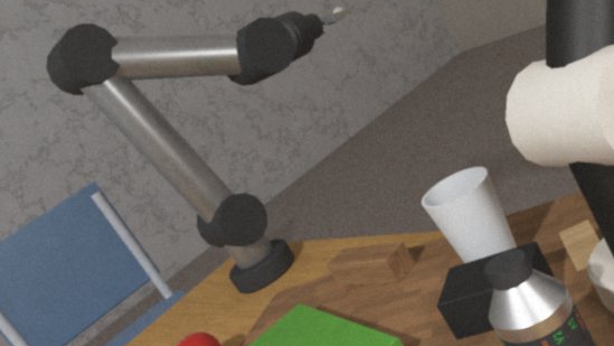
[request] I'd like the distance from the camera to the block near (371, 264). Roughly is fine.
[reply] about 82 cm
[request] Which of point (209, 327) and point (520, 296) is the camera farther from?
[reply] point (209, 327)
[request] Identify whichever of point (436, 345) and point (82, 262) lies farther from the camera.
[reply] point (82, 262)
